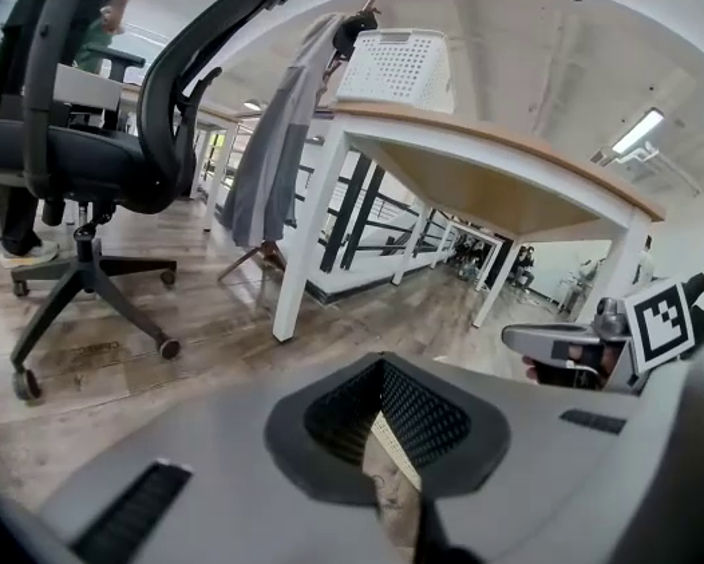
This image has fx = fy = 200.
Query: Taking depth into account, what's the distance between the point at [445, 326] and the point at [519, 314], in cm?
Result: 172.4 cm
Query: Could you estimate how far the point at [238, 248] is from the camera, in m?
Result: 1.181 m
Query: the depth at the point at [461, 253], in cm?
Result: 356.6 cm
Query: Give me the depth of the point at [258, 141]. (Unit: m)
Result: 0.614 m
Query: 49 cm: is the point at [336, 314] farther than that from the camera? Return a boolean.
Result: true
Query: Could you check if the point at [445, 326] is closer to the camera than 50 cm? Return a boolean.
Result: false
